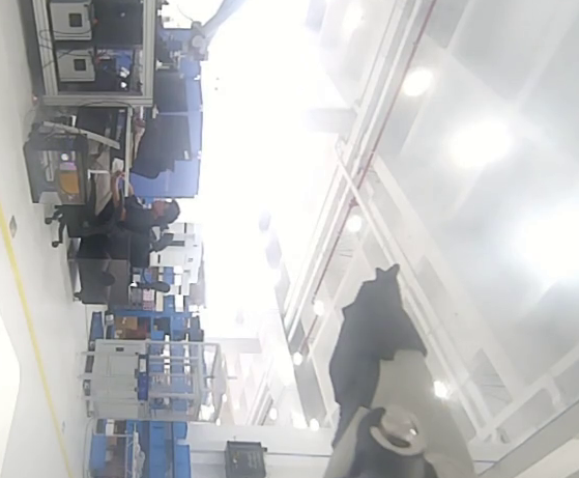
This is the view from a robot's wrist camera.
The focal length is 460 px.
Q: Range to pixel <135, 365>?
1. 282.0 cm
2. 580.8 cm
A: 2
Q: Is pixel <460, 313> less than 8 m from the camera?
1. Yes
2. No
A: 1
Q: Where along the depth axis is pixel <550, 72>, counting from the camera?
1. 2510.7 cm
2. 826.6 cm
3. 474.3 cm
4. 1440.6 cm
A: 3
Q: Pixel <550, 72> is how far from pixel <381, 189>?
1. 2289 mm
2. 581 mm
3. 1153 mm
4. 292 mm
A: 1
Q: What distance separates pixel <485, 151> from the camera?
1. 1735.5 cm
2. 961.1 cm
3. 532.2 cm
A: 3
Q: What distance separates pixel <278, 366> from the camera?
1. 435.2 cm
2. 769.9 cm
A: 2
